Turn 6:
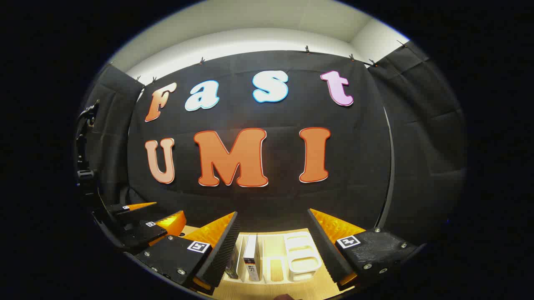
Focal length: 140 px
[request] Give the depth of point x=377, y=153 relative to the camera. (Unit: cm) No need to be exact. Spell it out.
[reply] Sixty-two centimetres
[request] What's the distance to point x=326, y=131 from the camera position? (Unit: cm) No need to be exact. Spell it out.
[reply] Sixty-one centimetres
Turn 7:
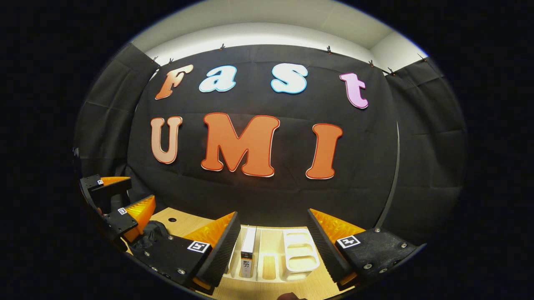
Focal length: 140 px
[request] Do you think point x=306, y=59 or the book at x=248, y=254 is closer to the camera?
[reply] The book at x=248, y=254
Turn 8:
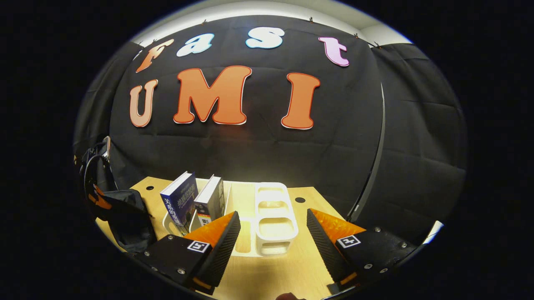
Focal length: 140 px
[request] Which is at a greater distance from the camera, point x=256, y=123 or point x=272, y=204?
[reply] Point x=256, y=123
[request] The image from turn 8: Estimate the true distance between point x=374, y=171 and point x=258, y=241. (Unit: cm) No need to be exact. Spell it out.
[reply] Eighty-one centimetres
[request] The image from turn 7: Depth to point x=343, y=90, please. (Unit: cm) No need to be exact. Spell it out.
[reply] Fifty-seven centimetres
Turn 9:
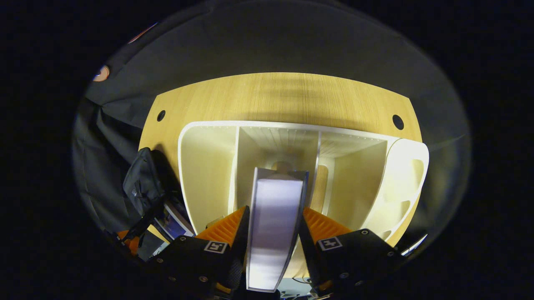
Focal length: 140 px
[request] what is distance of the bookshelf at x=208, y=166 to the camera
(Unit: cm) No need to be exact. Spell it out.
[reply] Twenty-one centimetres
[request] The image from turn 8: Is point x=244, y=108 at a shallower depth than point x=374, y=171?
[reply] Yes
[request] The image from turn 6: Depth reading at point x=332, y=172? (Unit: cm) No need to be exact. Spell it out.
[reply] Sixty-three centimetres
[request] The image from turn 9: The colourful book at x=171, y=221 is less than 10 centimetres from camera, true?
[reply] No
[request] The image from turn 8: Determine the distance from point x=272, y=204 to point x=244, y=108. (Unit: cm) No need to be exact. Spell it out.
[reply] Forty-three centimetres
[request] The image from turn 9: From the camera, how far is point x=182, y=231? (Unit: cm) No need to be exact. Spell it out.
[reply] Twenty-seven centimetres
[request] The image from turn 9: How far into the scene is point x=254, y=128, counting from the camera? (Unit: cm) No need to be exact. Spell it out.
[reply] Twelve centimetres
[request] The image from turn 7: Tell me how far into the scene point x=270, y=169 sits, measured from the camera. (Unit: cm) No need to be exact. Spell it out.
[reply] Fifty-nine centimetres
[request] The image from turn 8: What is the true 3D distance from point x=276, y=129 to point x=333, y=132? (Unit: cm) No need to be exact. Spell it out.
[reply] Twenty-nine centimetres
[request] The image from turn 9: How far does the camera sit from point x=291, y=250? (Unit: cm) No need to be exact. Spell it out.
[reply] Ten centimetres
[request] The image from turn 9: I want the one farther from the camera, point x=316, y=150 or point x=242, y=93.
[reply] Point x=242, y=93
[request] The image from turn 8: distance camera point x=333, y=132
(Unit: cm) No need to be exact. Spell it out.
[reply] Sixty-two centimetres
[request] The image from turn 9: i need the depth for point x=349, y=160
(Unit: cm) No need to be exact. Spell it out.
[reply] Twenty centimetres
